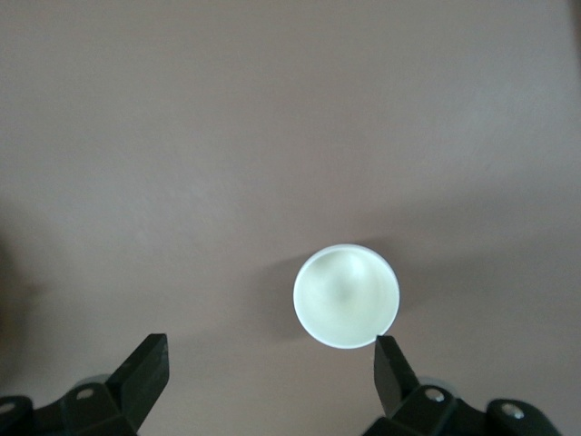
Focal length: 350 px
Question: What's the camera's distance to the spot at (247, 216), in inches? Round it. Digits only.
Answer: 13

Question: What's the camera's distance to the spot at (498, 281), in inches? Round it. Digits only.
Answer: 13

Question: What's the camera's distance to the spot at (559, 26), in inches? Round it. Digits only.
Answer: 13

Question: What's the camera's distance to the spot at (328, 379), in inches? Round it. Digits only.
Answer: 14

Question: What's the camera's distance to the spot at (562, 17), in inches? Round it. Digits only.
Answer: 13

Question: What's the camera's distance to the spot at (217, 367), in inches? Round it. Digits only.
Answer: 14

